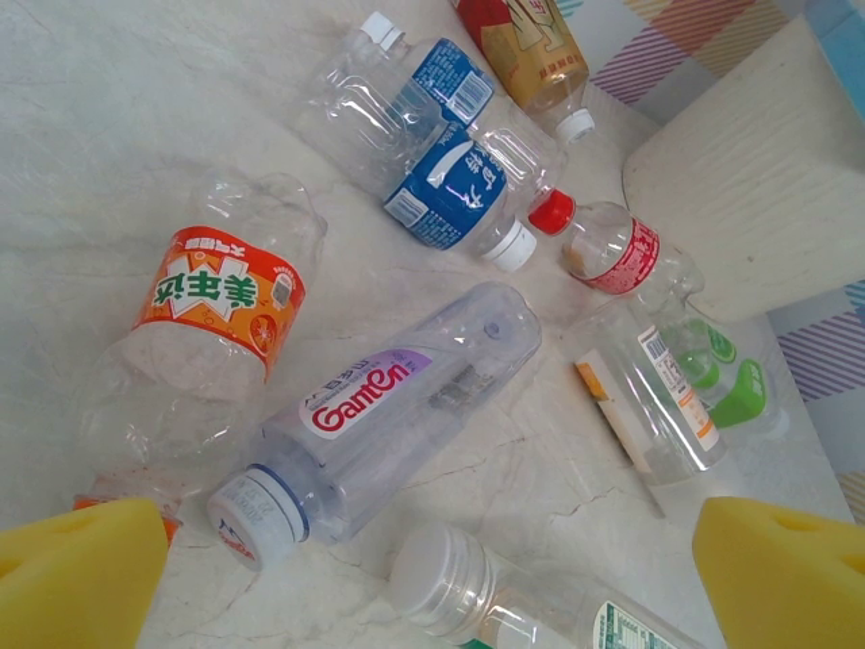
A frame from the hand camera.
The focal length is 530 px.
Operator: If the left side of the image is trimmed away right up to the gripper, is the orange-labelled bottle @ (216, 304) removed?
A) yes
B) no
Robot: A) yes
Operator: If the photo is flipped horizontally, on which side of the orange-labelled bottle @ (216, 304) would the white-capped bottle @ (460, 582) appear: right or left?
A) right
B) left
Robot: B) left
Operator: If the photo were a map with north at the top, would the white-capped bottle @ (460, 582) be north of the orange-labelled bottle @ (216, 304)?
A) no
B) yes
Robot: A) no
